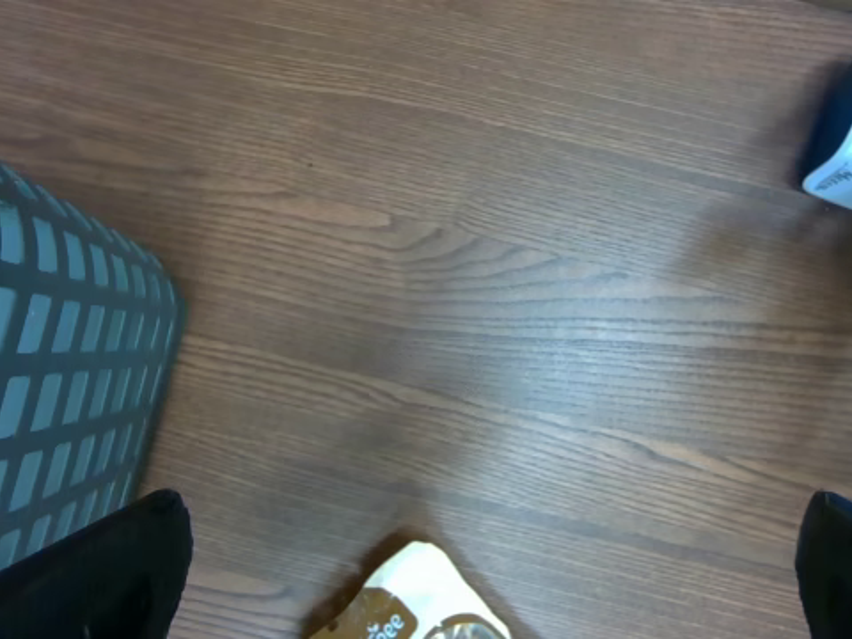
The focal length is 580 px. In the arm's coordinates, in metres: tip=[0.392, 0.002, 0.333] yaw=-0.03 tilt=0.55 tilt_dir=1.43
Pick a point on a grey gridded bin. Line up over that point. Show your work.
Grey gridded bin: pixel (47, 300)
Where the gripper would land: (451, 405)
Error right in the picture ≈ -0.176 m
Error up in the picture ≈ 0.053 m
Picture right, in the arm's axes = (cos(yaw), sin(yaw)) = (cos(-0.03), sin(-0.03)) = (1.000, -0.030)
Picture up, in the arm's axes = (-sin(yaw), cos(yaw)) = (0.030, 1.000)
Move = error right * picture right + error up * picture up = -0.176 * (1.000, -0.030) + 0.053 * (0.030, 1.000) = (-0.174, 0.058) m
Goal = tip + move = (0.392, 0.002) + (-0.174, 0.058) = (0.218, 0.060) m
Distance to move = sqrt((-0.174)^2 + 0.058^2) = 0.183 m
Lined up before the move (within 0.02 m)? 0.183 >= 0.02, so no
